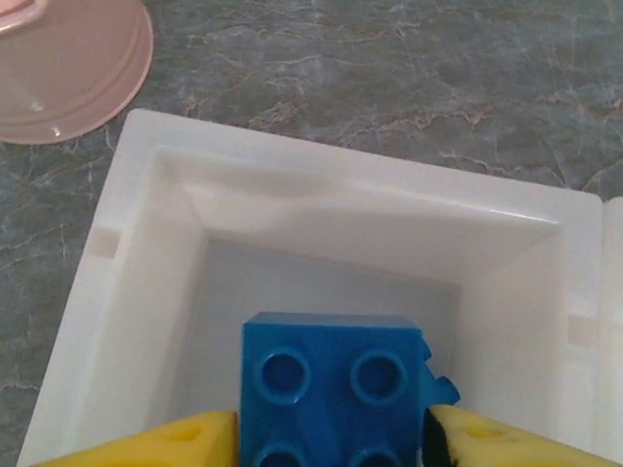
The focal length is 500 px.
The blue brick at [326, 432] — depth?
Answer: 8.0 centimetres
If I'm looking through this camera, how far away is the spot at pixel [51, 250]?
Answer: 19.3 centimetres
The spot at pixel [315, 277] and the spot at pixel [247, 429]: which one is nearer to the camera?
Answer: the spot at pixel [247, 429]
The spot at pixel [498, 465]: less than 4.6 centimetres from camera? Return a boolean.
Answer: false
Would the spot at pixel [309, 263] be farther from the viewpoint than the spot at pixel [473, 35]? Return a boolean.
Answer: false
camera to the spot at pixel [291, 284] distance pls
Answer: 18.7 centimetres
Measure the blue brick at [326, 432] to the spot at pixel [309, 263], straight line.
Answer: 11.1 centimetres
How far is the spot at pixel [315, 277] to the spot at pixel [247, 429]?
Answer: 11.0 centimetres
